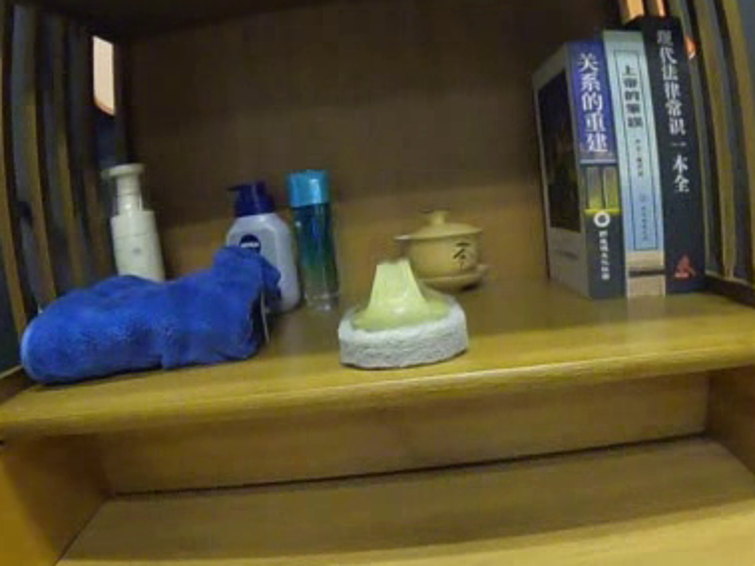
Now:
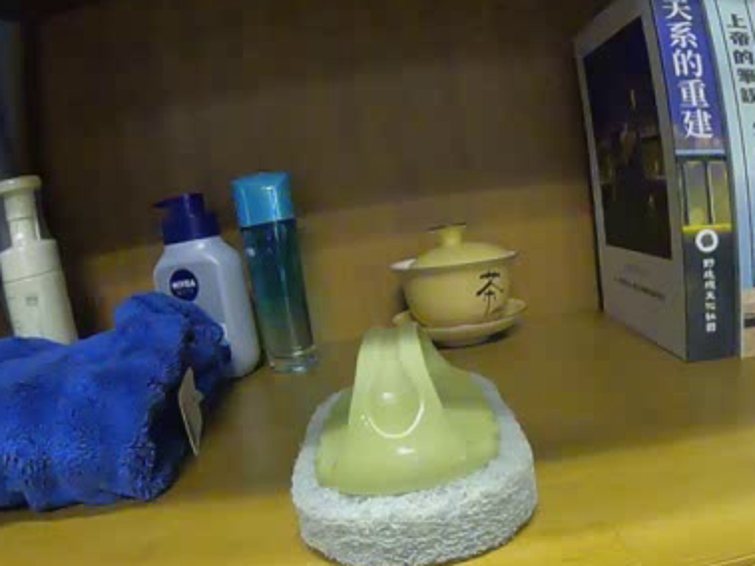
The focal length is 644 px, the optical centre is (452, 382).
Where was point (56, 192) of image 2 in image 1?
[152, 176]
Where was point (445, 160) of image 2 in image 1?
[437, 163]
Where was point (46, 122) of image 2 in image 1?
[138, 124]
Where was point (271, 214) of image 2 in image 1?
[314, 199]
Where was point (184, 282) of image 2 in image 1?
[250, 243]
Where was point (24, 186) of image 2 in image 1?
[132, 170]
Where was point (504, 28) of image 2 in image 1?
[484, 66]
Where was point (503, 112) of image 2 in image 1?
[480, 129]
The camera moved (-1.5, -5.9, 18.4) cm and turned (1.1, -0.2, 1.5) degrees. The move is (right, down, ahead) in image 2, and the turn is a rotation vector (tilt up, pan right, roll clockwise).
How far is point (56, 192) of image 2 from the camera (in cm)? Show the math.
In image 1: (152, 176)
Lens distortion: too large to triangulate
Depth by eye: about 44.1 cm
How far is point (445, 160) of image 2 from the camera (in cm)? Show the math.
In image 1: (437, 163)
Lens distortion: too large to triangulate
Depth by eye: about 45.1 cm
